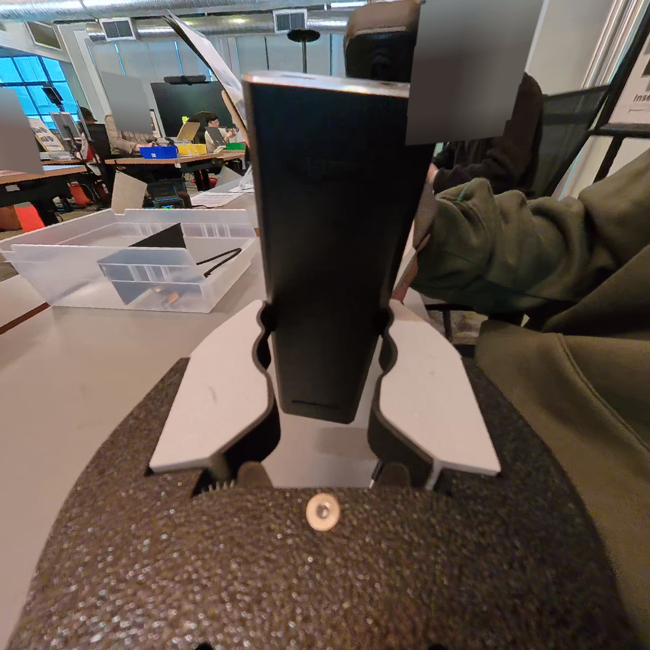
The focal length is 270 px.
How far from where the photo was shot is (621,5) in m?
2.368

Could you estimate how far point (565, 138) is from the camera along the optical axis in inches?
41.10

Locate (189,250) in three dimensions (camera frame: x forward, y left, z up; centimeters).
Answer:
(55.3, 27.5, 15.1)

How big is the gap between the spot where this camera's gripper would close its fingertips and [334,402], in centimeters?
5.3

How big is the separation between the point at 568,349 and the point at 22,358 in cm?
57.1

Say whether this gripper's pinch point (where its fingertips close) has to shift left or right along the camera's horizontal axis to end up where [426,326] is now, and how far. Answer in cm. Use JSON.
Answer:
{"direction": "right", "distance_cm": 4.0}

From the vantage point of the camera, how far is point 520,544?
0.158 ft

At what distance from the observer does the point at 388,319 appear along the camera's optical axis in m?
0.114

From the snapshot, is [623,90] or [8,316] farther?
[623,90]

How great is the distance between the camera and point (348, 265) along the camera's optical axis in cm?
9.0

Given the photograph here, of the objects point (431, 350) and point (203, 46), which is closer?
point (431, 350)

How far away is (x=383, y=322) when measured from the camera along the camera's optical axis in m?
0.115

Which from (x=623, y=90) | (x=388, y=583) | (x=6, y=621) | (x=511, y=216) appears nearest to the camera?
(x=388, y=583)

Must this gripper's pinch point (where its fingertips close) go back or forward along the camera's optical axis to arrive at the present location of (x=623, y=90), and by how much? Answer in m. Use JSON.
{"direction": "forward", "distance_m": 0.394}

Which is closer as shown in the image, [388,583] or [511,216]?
[388,583]

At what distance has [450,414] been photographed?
7.1 cm

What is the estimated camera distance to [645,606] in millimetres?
140

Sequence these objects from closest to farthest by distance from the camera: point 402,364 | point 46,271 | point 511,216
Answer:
point 402,364, point 511,216, point 46,271

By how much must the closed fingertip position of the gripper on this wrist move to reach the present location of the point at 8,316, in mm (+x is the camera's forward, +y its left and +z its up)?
(265, 473, 3)

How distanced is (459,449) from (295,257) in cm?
7.2

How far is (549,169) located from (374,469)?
1386mm

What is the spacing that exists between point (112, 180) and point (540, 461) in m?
4.285

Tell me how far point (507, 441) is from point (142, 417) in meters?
0.091

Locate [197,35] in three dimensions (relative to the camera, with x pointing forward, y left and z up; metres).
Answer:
(1.000, 0.468, 1.062)

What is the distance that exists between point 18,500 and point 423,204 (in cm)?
35.8

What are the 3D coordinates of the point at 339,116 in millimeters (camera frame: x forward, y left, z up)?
(61, -3, 47)

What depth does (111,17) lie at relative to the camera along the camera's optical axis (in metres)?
4.821
